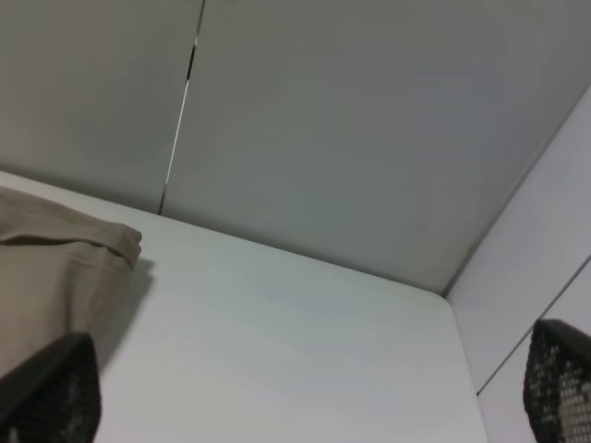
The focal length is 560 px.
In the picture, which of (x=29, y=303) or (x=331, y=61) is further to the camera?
(x=331, y=61)

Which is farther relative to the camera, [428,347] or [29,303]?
[428,347]

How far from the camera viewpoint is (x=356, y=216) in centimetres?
70.4

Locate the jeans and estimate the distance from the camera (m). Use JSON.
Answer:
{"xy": [45, 267], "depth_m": 0.497}

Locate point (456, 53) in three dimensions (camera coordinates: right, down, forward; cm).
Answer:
(16.5, -17.5, 58.7)

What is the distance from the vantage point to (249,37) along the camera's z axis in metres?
0.59

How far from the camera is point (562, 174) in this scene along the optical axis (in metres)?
0.60

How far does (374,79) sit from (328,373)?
0.32 m

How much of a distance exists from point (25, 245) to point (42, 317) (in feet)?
0.35

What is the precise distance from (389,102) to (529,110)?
153 mm

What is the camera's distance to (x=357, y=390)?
57.8 cm

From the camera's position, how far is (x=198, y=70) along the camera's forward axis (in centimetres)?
61.9

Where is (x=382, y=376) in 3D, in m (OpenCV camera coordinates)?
(0.091, 0.165, 0.604)

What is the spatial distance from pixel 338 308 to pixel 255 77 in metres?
0.28

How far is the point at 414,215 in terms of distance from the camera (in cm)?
70.2

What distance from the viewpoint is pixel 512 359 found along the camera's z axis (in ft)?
1.92

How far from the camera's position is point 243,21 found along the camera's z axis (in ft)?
1.94
